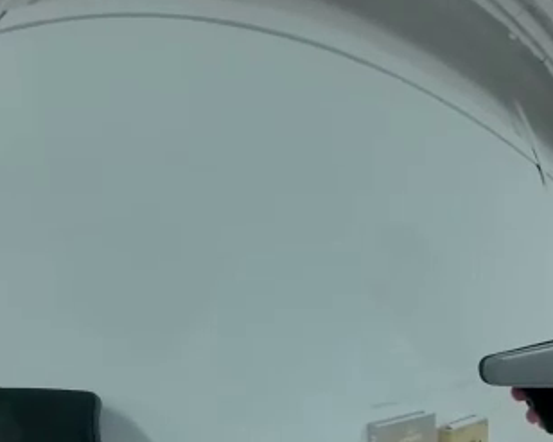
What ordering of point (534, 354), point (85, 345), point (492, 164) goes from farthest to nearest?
point (492, 164)
point (85, 345)
point (534, 354)

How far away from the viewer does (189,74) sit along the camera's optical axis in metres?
0.723

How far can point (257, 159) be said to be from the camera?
65.6 cm

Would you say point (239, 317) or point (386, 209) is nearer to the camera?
point (239, 317)

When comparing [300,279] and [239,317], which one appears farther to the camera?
[300,279]

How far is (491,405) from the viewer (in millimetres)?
508

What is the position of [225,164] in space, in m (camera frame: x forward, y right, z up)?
(0.630, -0.113, 0.126)

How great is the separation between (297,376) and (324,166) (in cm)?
50.1

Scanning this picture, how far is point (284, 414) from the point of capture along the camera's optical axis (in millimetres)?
426

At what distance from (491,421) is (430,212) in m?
0.671

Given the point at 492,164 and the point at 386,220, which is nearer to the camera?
the point at 386,220

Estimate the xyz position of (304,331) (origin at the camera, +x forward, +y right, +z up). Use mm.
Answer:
(508, 52, -218)

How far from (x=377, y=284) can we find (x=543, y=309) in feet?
2.794

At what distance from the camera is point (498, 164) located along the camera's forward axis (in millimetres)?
987

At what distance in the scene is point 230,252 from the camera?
548 mm

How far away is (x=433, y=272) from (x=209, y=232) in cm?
57.2

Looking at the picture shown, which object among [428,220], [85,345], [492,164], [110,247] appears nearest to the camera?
[85,345]

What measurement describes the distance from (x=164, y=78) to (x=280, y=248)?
0.538 meters

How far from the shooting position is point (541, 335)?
0.675 metres

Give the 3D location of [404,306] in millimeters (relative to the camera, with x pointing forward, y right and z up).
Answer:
(583, 310, -196)

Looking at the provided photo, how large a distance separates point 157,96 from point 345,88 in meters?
0.536

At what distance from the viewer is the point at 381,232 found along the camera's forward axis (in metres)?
0.656

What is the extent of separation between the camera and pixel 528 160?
114.0 centimetres
